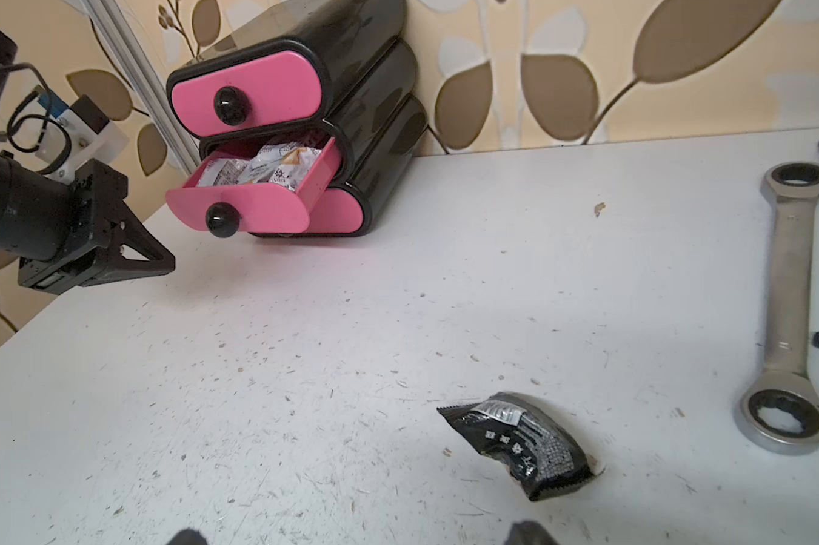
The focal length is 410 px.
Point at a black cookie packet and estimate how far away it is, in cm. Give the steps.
Location: (512, 433)
Opposite edges: (499, 460), (543, 412)
Apparent size = √((543 − 499)² + (460 − 412)²) = 65 px
True size ≈ 3.4 cm
Distance from the camera = focal length × true size ÷ apparent size = 410 × 3.4 ÷ 65 = 21.4 cm
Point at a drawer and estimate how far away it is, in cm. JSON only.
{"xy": [270, 209], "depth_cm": 39.9}
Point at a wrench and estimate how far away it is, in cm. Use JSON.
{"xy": [795, 183], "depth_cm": 29.9}
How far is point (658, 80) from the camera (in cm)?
37.1
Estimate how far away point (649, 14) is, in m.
0.346
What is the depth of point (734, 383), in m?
0.230
